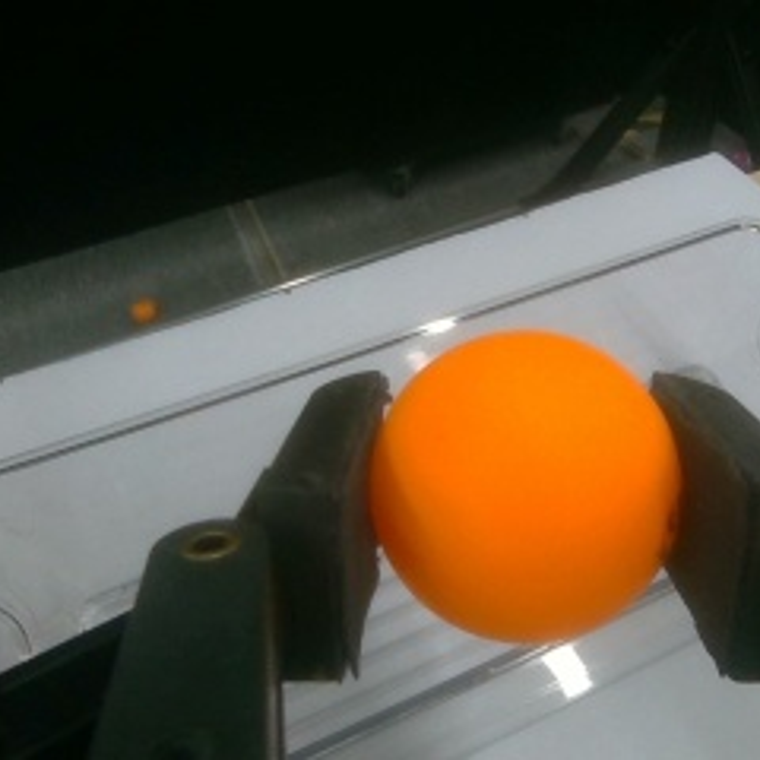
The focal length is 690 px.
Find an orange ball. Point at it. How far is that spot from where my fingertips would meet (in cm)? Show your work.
Where the fingertips would meet: at (509, 420), depth ≈ 11.2 cm
Orange ball: at (524, 486), depth ≈ 7.5 cm
Ahead = object depth − fingertip depth = 7.5 − 11.2 = -3.7 cm
Right of the fingertips ≈ -0.1 cm
Down from the fingertips ≈ 0.5 cm
Straight-line distance = √(ahead² + right² + down²) = √((-3.7)² + (-0.1)² + 0.5²) = 3.7 cm
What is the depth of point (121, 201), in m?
1.118
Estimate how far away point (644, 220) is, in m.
0.351
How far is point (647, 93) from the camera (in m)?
1.312
